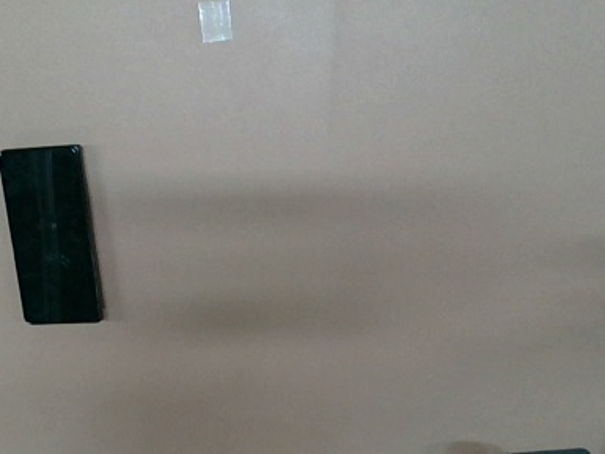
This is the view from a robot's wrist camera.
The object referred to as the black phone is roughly 15.5 centimetres long.
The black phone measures 7.4 centimetres across.
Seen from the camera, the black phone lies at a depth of 51.8 centimetres.
